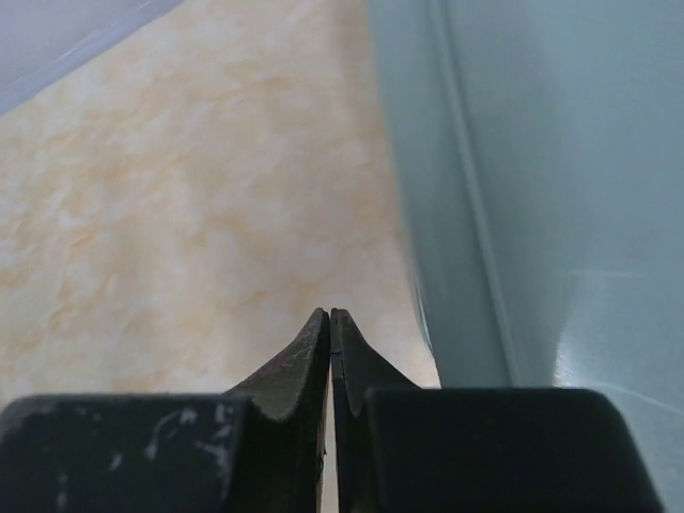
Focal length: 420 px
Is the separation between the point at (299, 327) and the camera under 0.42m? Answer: yes
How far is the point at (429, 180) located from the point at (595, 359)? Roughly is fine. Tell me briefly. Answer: 0.12m
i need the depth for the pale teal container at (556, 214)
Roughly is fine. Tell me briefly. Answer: Close to 0.21m.
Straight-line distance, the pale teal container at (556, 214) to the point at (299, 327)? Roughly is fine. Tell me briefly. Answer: Just about 0.16m.
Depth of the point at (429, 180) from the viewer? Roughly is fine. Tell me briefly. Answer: Somewhere near 0.23m.
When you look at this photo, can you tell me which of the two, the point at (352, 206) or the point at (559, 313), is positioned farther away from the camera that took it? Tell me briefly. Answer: The point at (352, 206) is more distant.
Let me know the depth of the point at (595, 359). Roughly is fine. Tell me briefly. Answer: Approximately 0.21m.
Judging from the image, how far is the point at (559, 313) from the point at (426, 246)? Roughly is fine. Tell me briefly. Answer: ~0.08m
